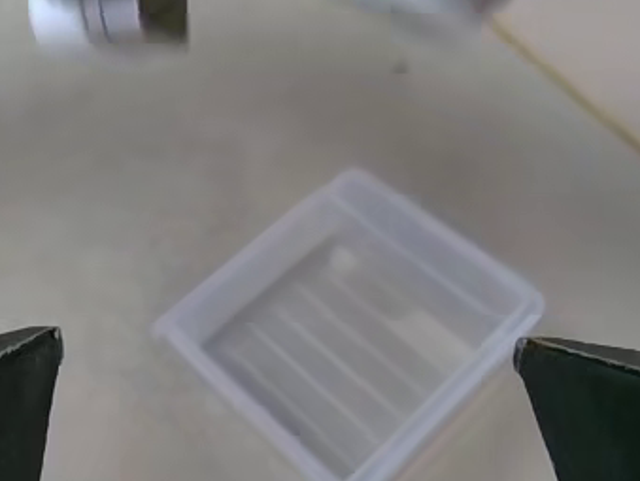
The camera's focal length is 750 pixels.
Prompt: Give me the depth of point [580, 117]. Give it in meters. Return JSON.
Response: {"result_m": 0.351}

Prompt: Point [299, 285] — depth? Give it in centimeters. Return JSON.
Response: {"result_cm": 29.8}

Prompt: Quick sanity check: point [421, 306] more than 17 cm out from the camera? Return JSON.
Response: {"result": true}

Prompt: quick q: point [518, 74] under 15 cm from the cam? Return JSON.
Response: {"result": false}

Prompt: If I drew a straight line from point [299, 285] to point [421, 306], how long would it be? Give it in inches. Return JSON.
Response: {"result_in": 1.9}

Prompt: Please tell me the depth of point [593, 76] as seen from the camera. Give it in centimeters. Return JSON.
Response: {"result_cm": 36.5}

